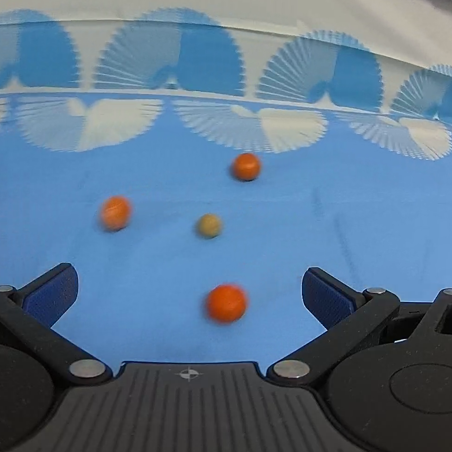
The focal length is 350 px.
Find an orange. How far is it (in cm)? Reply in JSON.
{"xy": [228, 299], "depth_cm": 29.5}
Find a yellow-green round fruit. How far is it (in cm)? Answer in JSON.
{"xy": [210, 224], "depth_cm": 38.3}
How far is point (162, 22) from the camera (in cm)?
57.4
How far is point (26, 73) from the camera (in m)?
0.59
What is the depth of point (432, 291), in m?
0.31
